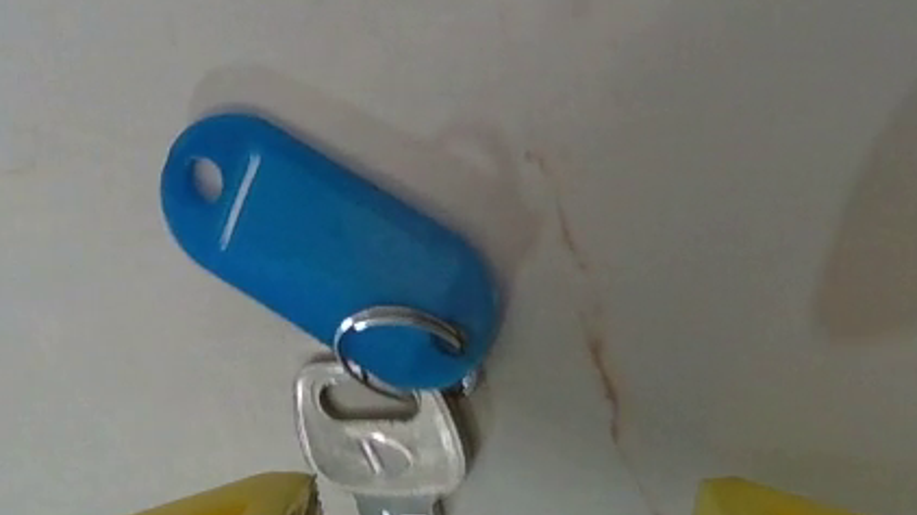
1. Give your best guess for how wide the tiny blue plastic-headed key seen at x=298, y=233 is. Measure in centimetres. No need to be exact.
Close to 2 cm.
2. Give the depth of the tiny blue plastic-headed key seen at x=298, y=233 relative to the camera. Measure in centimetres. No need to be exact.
Maybe 11 cm.
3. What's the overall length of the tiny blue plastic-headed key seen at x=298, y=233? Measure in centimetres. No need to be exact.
5 cm.
